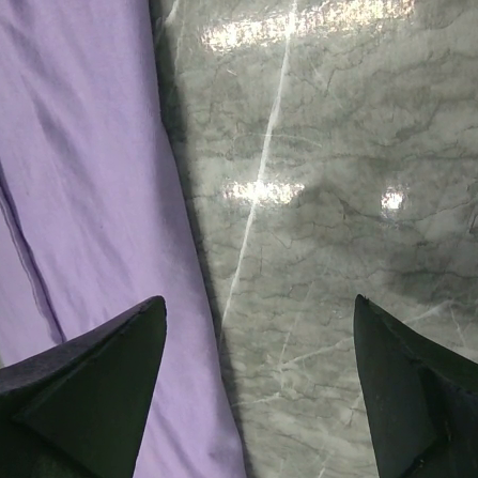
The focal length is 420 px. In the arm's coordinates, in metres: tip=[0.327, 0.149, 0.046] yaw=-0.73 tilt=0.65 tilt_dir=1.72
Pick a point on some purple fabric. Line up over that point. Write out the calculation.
Purple fabric: at (54, 200)
Spot straight below the gripper: (301, 266)
Error right in the image ≈ -0.153 m
Error up in the image ≈ 0.004 m
Image right, in the arm's axes = (cos(yaw), sin(yaw)) = (cos(-0.73), sin(-0.73)) = (0.745, -0.667)
Image up, in the arm's axes = (-sin(yaw), cos(yaw)) = (0.667, 0.745)
Move = error right × image right + error up × image up = -0.153 × (0.745, -0.667) + 0.004 × (0.667, 0.745) = (-0.111, 0.105) m
Target = tip + move = (0.327, 0.149) + (-0.111, 0.105) = (0.216, 0.254) m
Distance to move = √((-0.111)² + 0.105²) = 0.153 m
Lined up to begin with (within 0.02 m)? 0.153 ≥ 0.02, so no
